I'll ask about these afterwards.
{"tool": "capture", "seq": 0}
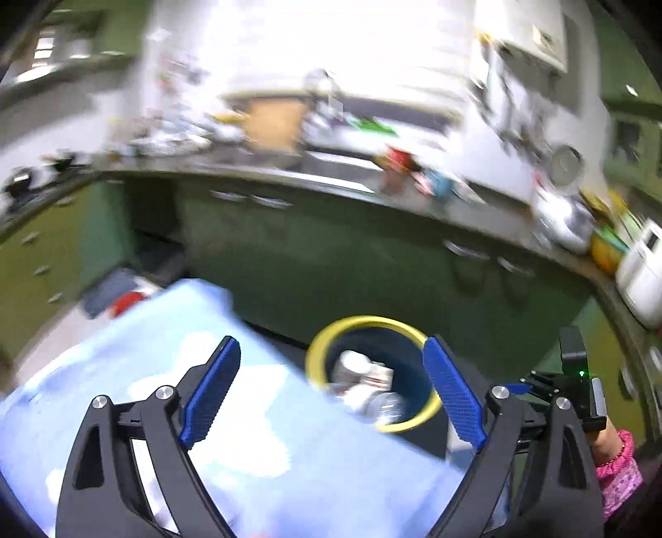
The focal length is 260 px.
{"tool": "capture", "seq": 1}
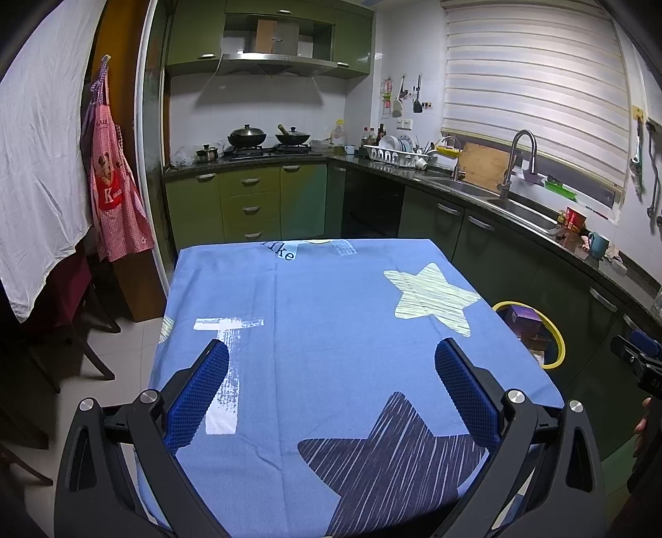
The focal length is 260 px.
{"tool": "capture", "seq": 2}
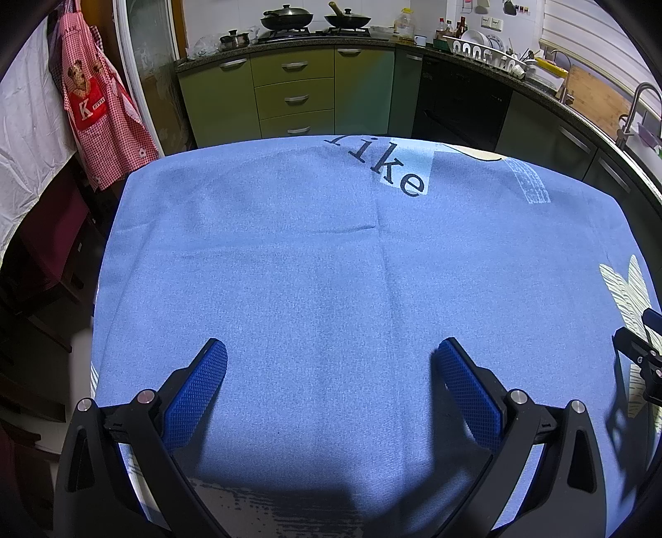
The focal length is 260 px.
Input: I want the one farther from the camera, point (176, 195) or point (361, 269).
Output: point (176, 195)
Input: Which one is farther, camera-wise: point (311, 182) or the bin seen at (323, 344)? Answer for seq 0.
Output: point (311, 182)
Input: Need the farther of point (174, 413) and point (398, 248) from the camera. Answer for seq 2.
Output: point (398, 248)
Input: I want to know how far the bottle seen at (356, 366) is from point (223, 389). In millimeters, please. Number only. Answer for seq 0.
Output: 387
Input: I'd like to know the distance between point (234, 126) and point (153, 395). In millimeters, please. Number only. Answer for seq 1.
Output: 2328
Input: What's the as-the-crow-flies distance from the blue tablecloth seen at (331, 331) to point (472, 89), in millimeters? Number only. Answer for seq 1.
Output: 1851
